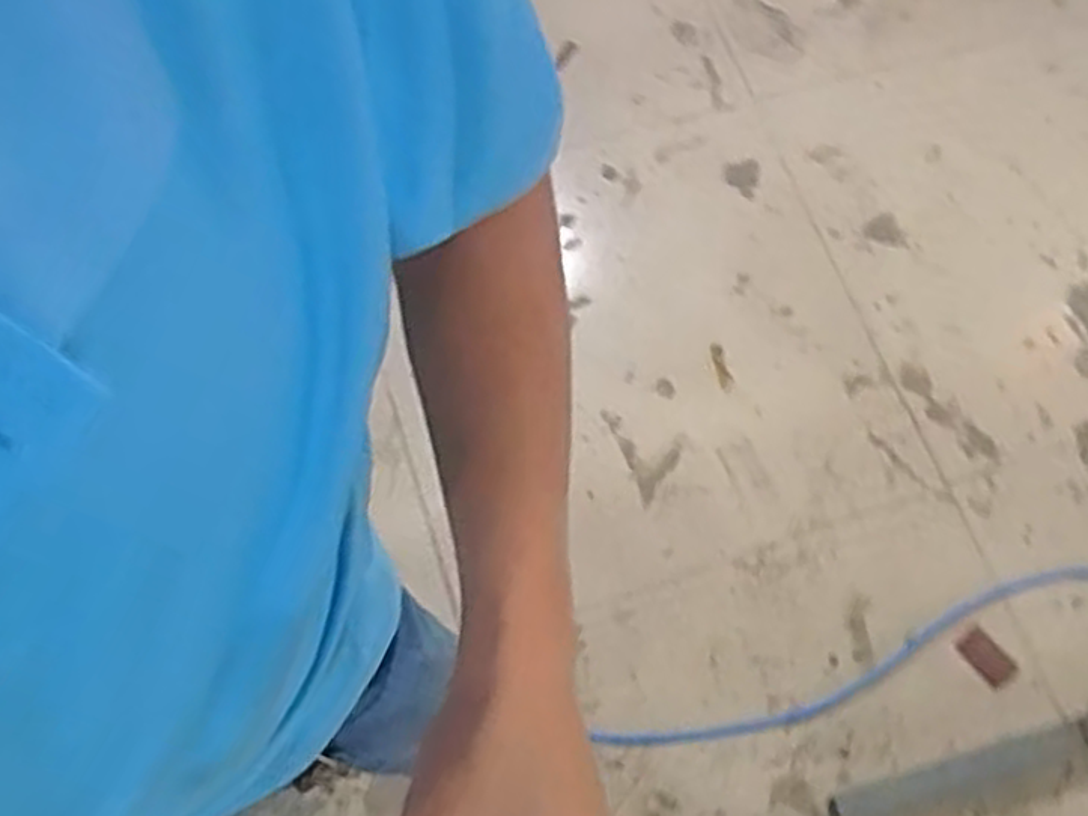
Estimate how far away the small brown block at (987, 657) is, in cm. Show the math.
Edge pixels: (963, 633), (1010, 682)
Actual size ≈ 10.2 cm
Apparent size = √((1010 − 963)² + (682 − 633)²) = 68 px
Focal length ≈ 1020 px
Depth = focal length × actual size / apparent size = 1020 × 10.2 / 68 = 153.0 cm
